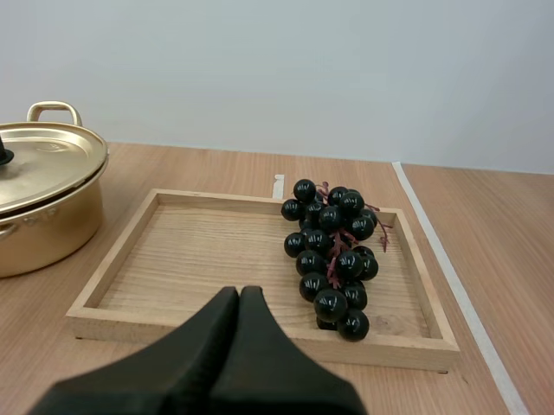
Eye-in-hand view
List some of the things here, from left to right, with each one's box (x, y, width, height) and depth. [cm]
gold cooking pot: [0, 101, 108, 177], 24.9 cm
wooden tray: [67, 189, 392, 182], 30.0 cm
black grape bunch: [281, 179, 110, 163], 24.4 cm

